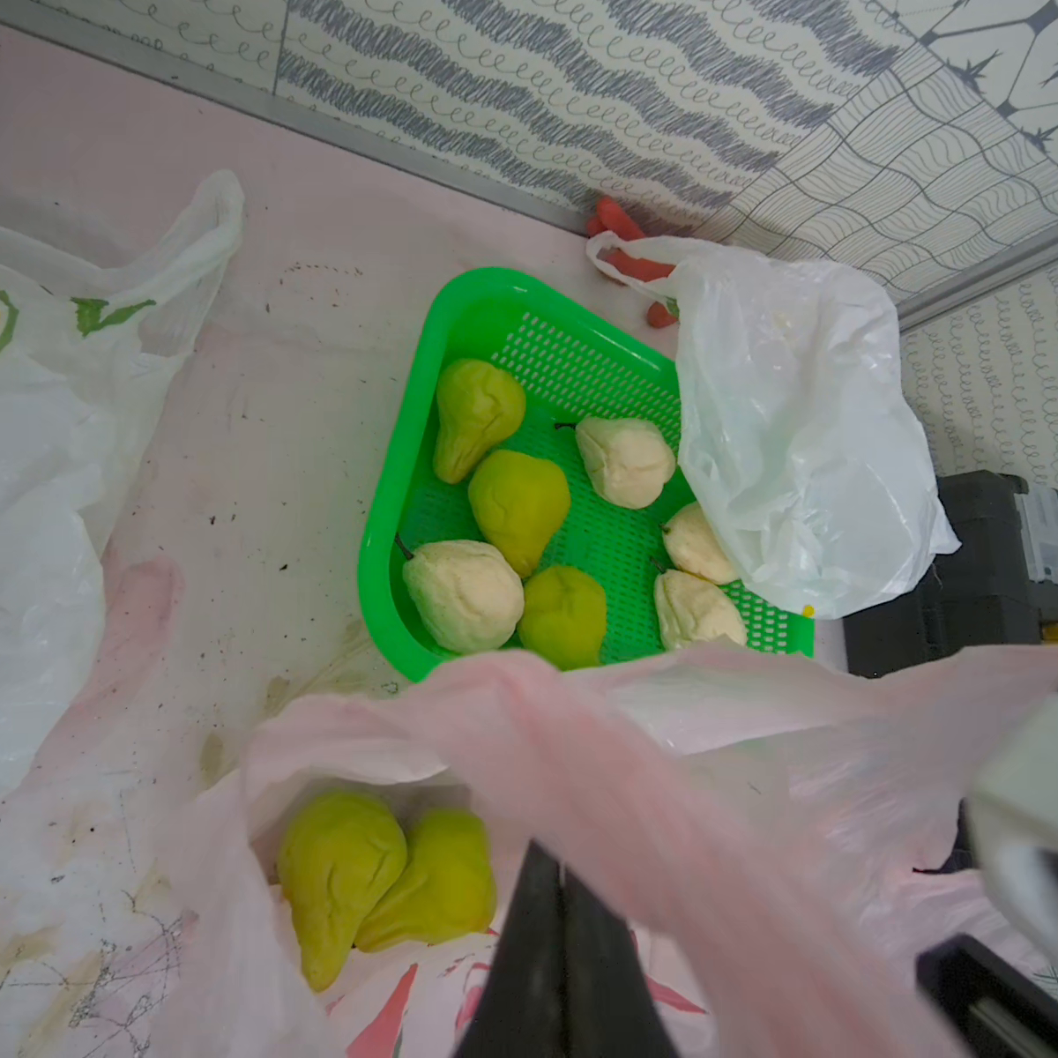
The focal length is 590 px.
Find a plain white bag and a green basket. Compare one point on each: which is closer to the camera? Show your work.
Plain white bag: at (803, 453), depth ≈ 48.0 cm
Green basket: at (503, 317), depth ≈ 42.4 cm
Depths: 42.4 < 48.0
Answer: green basket
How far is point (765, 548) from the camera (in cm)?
46.3
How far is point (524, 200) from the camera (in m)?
0.56
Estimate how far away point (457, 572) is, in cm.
37.5
